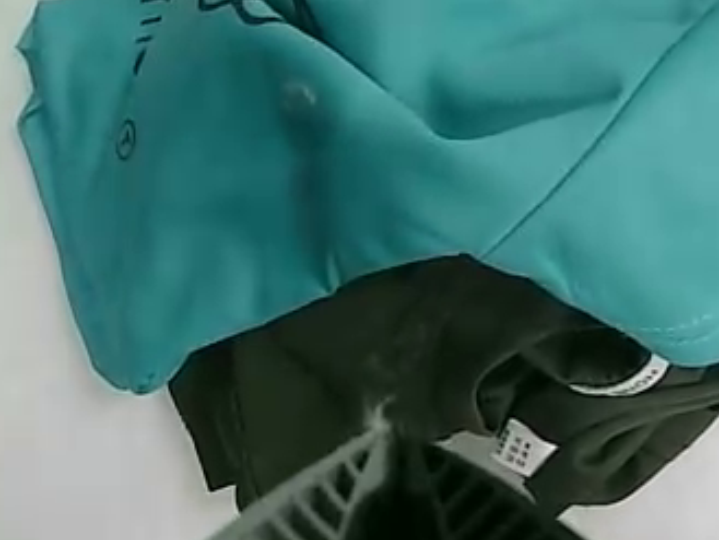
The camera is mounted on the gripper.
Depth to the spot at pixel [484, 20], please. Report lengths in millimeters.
About 239 millimeters
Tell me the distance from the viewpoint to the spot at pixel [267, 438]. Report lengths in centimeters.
About 27.5 centimeters
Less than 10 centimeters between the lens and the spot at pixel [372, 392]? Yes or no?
No
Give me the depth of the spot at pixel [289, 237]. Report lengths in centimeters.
About 24.8 centimeters
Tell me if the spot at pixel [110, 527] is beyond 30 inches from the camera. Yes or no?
No
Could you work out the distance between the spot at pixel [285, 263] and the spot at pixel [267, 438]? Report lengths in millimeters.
About 54 millimeters
